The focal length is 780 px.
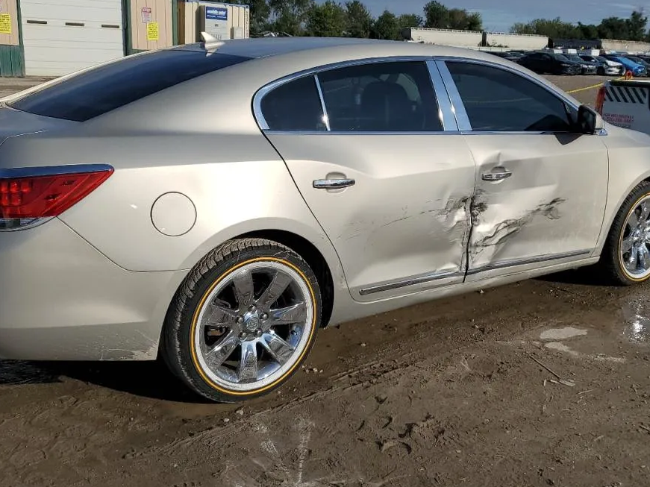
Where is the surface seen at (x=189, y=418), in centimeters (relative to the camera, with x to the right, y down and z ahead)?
(-59, 76, 344)

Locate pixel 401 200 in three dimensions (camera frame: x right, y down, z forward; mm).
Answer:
(380, -210, 3809)

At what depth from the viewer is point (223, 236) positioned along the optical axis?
3.27 m

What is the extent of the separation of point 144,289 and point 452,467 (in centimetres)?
142

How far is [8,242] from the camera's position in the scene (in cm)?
295

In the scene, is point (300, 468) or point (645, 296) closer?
point (300, 468)

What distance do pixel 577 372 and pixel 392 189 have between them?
4.43 feet

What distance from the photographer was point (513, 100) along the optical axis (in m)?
4.51

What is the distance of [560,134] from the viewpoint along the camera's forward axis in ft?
15.0

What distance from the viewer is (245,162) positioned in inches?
131

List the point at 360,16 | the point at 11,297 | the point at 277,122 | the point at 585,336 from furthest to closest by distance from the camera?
the point at 360,16
the point at 585,336
the point at 277,122
the point at 11,297

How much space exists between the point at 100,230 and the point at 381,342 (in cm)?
185

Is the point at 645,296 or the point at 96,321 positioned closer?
the point at 96,321

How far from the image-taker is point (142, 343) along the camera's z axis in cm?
329

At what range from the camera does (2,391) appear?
367cm

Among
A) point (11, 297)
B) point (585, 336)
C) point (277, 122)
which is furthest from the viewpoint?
point (585, 336)

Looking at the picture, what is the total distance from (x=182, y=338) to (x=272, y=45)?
163cm

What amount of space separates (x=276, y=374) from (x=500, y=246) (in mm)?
1504

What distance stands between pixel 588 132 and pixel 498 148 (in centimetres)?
79

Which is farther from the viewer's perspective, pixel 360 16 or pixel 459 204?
pixel 360 16

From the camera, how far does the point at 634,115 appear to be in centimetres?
786

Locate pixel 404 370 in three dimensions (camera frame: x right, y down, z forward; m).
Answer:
(0.41, 0.64, 3.96)

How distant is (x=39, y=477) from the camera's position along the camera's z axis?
3009mm
